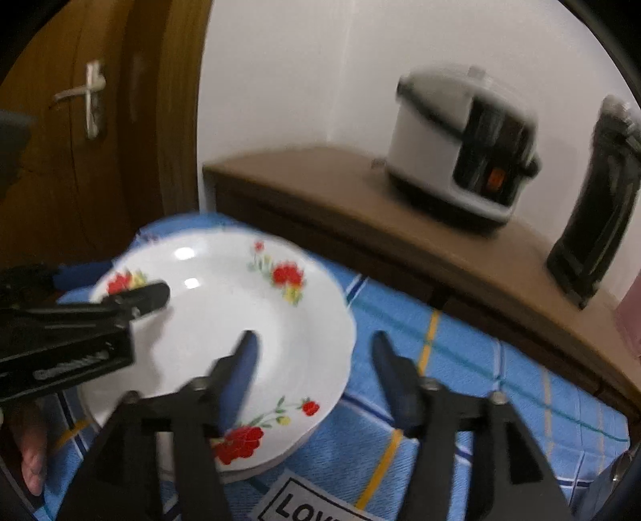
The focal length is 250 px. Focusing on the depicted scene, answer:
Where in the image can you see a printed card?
(304,500)

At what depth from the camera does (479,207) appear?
0.234 m

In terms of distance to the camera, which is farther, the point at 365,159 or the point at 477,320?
the point at 365,159

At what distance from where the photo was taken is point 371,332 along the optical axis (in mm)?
195

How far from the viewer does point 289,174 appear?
1.121 ft

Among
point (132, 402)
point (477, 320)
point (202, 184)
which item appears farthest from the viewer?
point (202, 184)

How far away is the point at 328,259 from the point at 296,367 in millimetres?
168

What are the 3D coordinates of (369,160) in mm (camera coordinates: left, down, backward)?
(-134, -273, -538)

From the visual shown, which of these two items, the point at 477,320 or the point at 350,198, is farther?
the point at 350,198

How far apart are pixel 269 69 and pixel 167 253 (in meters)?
0.372

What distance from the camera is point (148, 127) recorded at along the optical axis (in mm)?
234

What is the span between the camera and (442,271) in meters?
0.222

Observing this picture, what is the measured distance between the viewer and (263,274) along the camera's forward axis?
0.656 ft

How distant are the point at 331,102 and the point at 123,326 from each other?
649 mm

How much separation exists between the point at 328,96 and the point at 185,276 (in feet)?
1.834

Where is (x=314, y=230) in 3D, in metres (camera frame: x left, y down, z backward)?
(-0.001, -0.051, -0.289)

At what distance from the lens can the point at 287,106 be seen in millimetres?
413

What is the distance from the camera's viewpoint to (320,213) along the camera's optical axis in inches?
10.73
